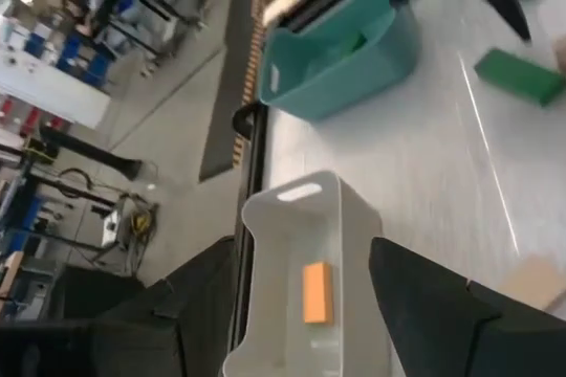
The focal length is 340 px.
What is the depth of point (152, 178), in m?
3.323
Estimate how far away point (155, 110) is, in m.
3.940
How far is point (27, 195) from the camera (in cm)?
283.9
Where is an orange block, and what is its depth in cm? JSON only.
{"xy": [316, 291], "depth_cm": 36.2}
